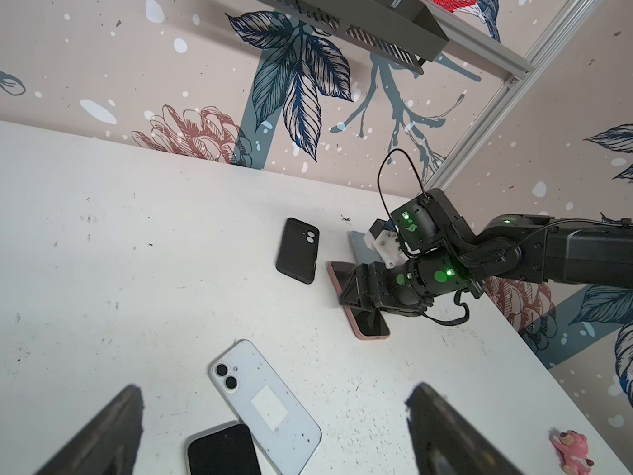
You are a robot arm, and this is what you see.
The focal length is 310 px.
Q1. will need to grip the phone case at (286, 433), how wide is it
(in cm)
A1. 7 centimetres.

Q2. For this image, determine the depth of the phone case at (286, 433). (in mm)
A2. 360 millimetres.

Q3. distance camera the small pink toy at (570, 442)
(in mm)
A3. 487 millimetres.

